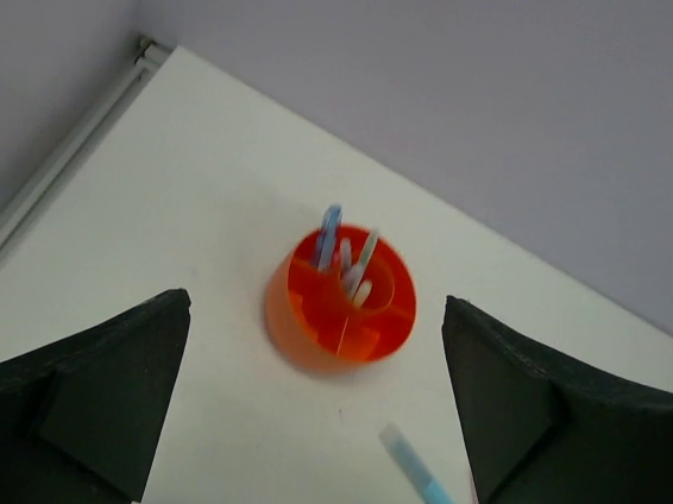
- Which sits closer to the camera, pixel column 515, row 312 or the light blue marker at column 421, row 478, in this frame?
- The light blue marker at column 421, row 478.
- Compute the norm of the vector from the metal rail at column 58, row 164 to pixel column 515, row 312.
- Approx. 62.9 centimetres.
- The metal rail at column 58, row 164 is further than pixel column 13, row 473 by how much?
- Approx. 43.0 centimetres.
- How far does the camera sit from the orange organizer at column 340, row 297?
- Approx. 44.3 centimetres.
- Which one is more distant from the lens: pixel column 452, row 331 or pixel column 64, row 219?
- Pixel column 64, row 219.
- distance from camera to pixel column 64, row 282?
- Approx. 44.4 centimetres.
- How far off is pixel column 505, row 399 from whoever took this picture?
- Approx. 9.5 centimetres.
